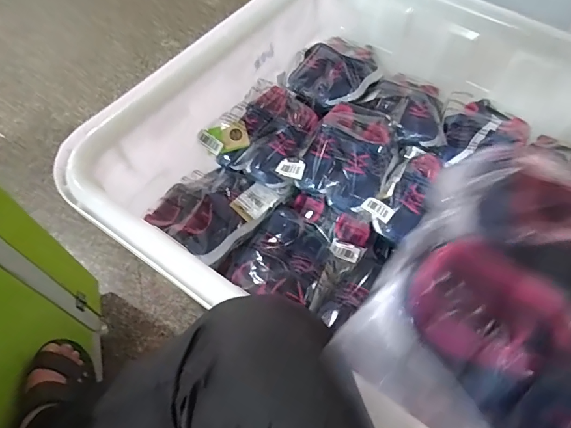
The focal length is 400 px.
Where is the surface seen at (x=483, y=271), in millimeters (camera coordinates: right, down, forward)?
(104, 30, 211)

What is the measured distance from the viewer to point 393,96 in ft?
2.750

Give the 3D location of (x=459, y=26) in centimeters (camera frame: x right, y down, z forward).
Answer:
(34.1, -36.6, 78.5)

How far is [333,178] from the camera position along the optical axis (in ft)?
2.259

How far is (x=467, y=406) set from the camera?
0.775ft

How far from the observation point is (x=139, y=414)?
14.26 inches

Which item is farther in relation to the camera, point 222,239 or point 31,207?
point 31,207

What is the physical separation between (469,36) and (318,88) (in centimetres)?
30.9

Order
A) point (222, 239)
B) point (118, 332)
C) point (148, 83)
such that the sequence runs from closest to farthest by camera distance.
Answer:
1. point (148, 83)
2. point (222, 239)
3. point (118, 332)

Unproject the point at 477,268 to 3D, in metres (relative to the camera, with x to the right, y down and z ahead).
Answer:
(0.101, 0.029, 0.212)

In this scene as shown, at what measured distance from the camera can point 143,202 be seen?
68.4cm

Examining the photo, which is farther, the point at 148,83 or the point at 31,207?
the point at 31,207

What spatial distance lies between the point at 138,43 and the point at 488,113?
4.632ft

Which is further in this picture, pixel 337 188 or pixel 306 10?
pixel 306 10

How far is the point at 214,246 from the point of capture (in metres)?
0.664

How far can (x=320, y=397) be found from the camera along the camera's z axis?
0.945ft

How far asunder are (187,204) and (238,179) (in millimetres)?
129

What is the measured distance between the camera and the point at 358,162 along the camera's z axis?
27.22 inches

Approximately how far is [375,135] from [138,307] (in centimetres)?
77.0

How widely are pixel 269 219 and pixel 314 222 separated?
0.087m

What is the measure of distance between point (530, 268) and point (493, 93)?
0.701 meters

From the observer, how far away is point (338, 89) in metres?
0.794

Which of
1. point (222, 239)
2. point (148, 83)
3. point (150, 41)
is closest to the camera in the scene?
point (148, 83)
